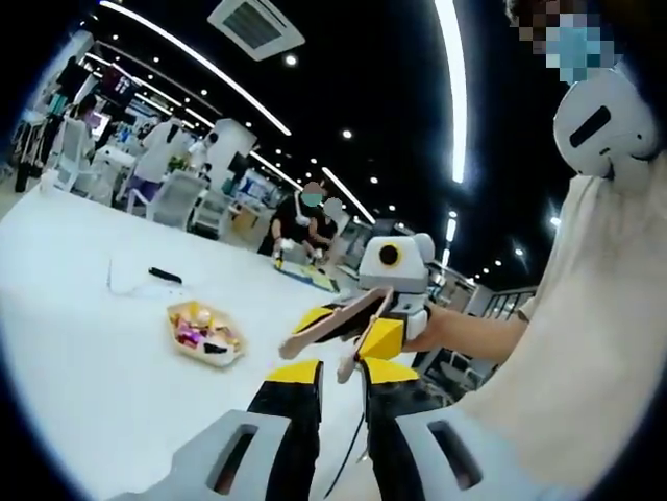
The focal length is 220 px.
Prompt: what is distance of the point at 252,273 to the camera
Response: Roughly 1.04 meters from the viewpoint.

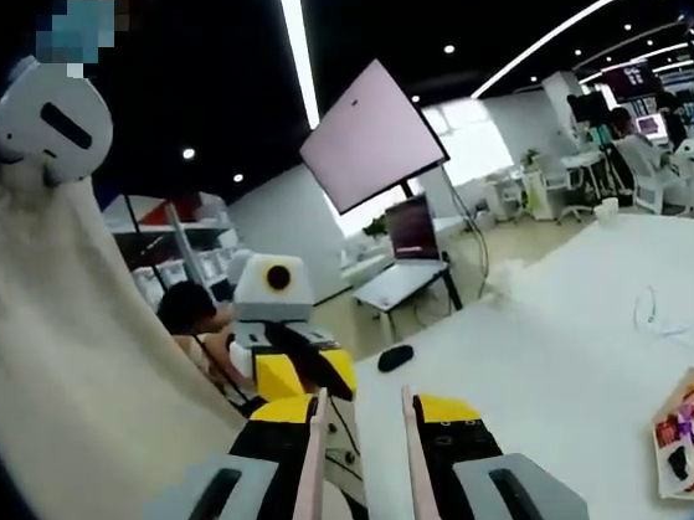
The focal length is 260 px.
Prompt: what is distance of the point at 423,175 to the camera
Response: Roughly 4.82 meters from the viewpoint.

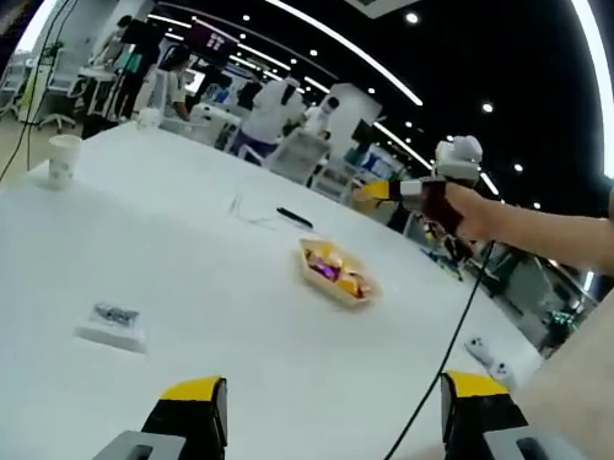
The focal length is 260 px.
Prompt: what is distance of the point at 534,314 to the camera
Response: Roughly 3.43 meters from the viewpoint.

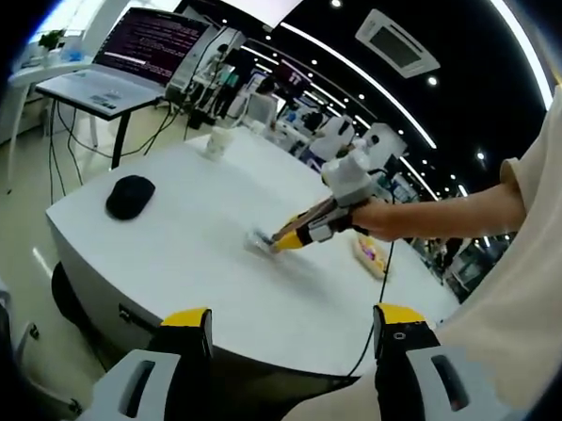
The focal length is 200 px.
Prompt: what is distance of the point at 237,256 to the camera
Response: Roughly 0.32 meters from the viewpoint.

